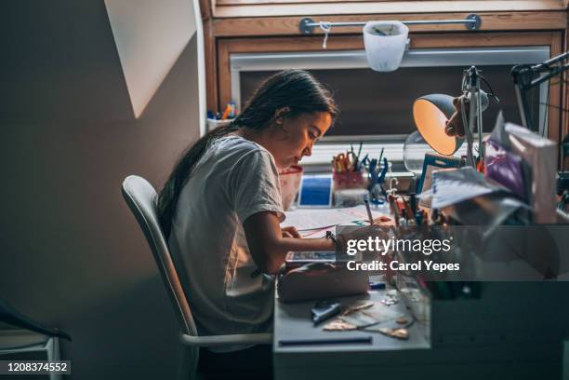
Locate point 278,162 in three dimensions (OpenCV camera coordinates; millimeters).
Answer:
(-15, -67, 1694)

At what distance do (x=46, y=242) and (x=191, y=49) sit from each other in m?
0.79

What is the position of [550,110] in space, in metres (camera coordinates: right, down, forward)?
(0.95, -0.28, 2.48)

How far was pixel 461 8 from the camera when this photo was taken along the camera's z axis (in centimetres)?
242

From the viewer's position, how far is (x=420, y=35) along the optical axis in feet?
8.04

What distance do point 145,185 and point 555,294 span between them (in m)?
0.96

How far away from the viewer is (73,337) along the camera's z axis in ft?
7.71

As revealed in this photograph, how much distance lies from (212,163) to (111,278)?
3.22ft

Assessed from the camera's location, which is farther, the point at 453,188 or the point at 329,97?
the point at 329,97

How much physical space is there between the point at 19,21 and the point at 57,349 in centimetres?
110

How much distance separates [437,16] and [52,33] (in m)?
1.29

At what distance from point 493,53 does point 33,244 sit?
173cm

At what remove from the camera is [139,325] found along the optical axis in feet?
7.77

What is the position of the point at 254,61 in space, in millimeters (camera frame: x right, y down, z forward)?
(-109, -462, 2506)

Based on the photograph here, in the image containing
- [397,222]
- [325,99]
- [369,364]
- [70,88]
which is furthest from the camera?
[70,88]

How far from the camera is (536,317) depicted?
1.09m

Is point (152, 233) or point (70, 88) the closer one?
point (152, 233)

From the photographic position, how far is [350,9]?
8.01 feet

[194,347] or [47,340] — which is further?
[47,340]

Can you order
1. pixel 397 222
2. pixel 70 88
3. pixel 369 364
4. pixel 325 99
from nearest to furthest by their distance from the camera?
pixel 369 364 → pixel 397 222 → pixel 325 99 → pixel 70 88

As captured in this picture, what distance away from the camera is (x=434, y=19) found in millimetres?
2412

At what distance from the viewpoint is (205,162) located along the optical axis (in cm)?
154

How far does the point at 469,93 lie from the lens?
65.1 inches
